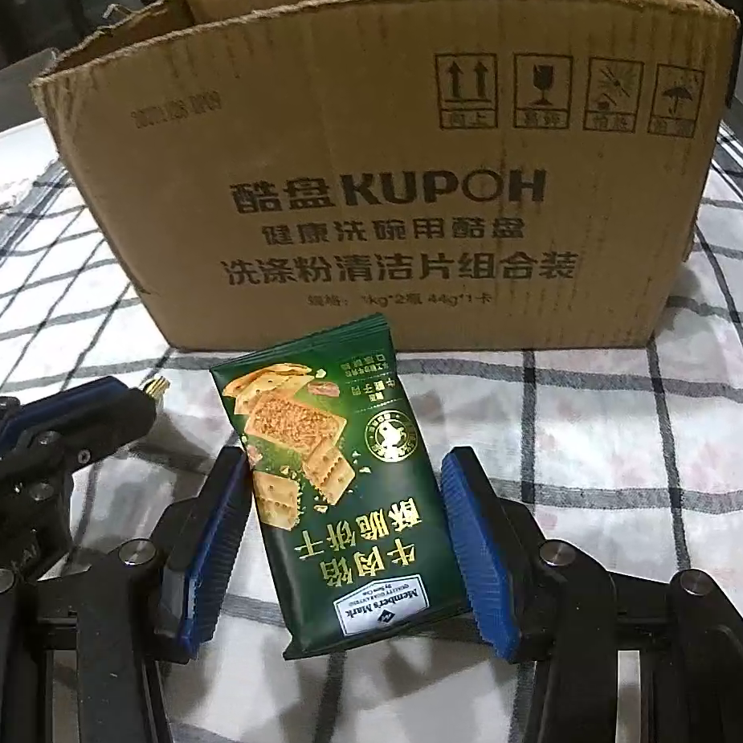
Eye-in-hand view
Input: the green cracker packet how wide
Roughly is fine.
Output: 43 mm
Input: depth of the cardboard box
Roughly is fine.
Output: 136 mm
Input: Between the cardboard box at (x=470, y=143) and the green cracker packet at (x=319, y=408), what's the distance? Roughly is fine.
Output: 87 mm
